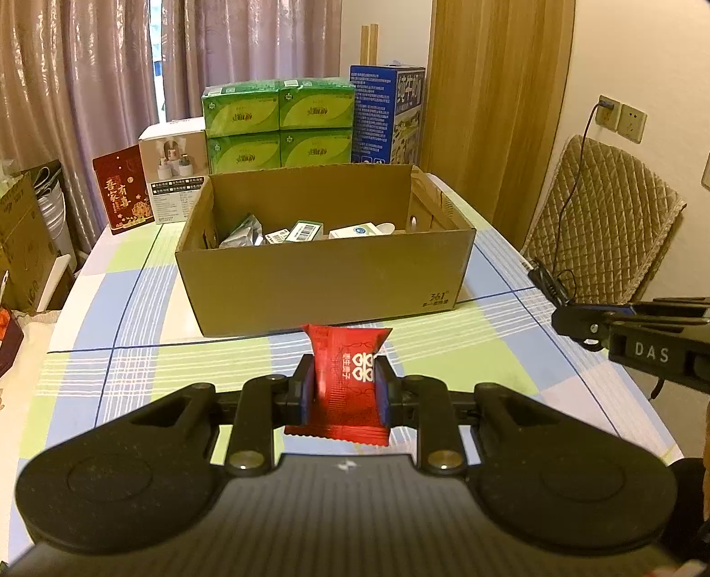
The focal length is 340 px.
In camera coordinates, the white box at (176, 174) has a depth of 0.543 m.
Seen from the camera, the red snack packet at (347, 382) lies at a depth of 0.142 m.
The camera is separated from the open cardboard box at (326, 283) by 0.379 m.
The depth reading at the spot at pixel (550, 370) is 0.380 m.
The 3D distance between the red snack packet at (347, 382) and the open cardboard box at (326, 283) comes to 0.243 m.
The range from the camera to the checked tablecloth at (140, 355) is 0.363 m.
